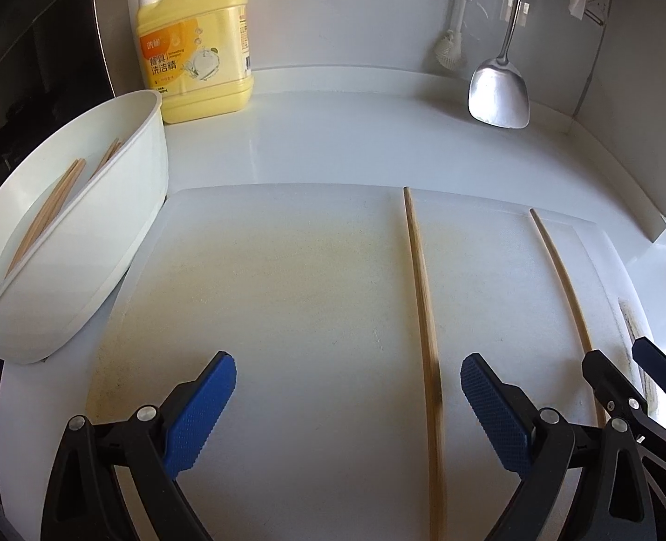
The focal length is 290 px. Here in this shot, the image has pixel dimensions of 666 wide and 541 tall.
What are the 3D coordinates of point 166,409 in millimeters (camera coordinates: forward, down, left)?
(67, 41, 50)

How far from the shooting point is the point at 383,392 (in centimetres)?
11.2

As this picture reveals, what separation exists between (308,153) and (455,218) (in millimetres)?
137

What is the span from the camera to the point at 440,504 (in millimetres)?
80

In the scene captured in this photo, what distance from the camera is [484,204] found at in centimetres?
18.6

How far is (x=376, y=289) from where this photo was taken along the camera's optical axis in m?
0.143

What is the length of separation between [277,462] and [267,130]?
287 millimetres

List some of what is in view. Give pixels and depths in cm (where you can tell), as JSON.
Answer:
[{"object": "cutting board", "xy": [279, 290], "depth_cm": 14.3}, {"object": "white basin", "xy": [93, 253]}, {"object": "yellow detergent bottle", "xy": [195, 52], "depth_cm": 22.7}, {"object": "white brush", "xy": [451, 48], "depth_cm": 27.6}]

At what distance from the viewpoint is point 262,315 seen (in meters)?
0.135

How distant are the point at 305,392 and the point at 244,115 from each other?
0.319m

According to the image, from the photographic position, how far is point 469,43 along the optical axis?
27.2cm

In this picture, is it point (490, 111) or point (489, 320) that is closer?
point (489, 320)

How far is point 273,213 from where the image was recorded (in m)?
0.178

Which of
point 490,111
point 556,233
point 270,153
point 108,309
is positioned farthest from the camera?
point 490,111

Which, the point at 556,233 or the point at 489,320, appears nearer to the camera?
the point at 489,320

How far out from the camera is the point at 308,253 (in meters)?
0.157

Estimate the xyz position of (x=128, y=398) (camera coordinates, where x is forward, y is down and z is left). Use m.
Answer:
(0.106, 0.063, 0.104)

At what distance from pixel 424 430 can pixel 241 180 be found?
210mm
